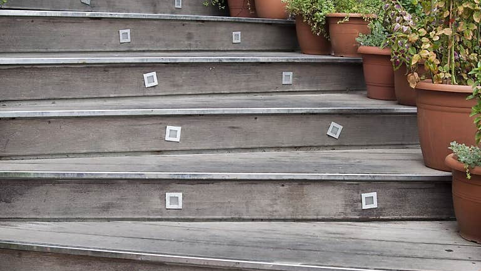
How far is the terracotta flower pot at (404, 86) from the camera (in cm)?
280.3
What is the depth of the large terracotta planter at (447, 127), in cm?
224.0
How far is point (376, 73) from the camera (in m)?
2.961
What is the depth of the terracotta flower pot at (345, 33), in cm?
325.6
